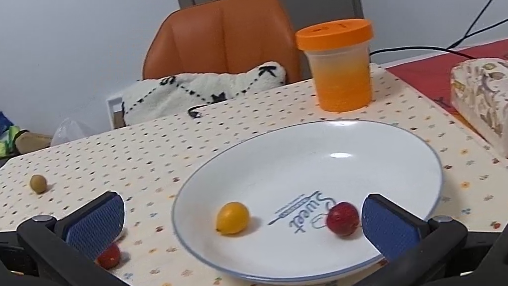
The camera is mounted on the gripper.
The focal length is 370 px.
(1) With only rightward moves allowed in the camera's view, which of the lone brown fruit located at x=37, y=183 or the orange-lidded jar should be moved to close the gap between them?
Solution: The lone brown fruit.
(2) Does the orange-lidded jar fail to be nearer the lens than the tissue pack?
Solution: Yes.
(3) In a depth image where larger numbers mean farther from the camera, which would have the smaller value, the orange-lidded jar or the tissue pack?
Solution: The tissue pack.
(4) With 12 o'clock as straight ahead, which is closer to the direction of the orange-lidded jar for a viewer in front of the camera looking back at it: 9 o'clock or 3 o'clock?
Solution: 9 o'clock.
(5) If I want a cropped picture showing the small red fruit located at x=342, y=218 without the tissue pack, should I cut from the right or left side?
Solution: Right.
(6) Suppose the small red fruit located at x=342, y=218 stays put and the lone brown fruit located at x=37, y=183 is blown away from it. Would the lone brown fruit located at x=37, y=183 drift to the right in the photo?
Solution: No.
